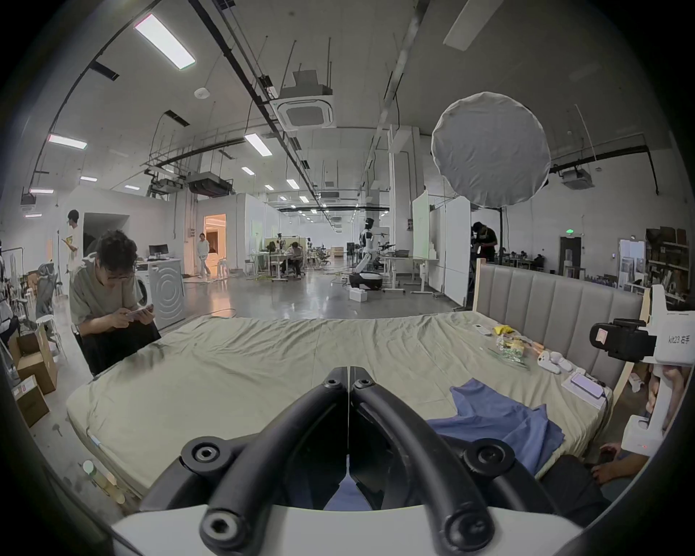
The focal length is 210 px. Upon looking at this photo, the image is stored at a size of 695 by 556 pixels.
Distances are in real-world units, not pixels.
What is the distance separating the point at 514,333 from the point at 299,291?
3.914 m

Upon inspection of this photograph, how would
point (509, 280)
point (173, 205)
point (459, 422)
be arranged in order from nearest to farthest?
point (459, 422), point (509, 280), point (173, 205)

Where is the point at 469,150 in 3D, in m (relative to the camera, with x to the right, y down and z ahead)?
(0.796, -0.840, 1.021)

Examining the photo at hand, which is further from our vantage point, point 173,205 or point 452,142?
point 173,205

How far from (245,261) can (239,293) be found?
2.821 meters

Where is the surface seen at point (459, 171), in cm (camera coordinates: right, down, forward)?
(78.4, -75.3, 117.8)

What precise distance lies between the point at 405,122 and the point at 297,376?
738.2 cm

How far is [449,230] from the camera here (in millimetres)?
3346

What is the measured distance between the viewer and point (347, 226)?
7831mm

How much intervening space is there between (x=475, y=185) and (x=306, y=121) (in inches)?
127.09

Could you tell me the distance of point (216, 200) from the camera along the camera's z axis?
6348 mm

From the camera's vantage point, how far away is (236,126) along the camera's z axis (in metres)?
4.688

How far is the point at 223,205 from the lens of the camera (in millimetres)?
6403

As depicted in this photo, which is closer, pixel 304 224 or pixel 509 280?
pixel 509 280

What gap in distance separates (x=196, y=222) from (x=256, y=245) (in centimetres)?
264.7

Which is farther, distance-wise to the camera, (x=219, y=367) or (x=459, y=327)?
(x=459, y=327)

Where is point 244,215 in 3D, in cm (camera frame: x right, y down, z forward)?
(-366.6, -224.9, 650.4)

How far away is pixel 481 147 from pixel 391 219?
17.585 feet

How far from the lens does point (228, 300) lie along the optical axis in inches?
138.40

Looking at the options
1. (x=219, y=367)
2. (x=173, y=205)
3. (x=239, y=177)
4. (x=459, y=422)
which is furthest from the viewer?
(x=239, y=177)

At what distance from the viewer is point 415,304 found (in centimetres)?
327.1

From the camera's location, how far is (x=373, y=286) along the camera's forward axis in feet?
14.172

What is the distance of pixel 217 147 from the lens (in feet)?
13.015
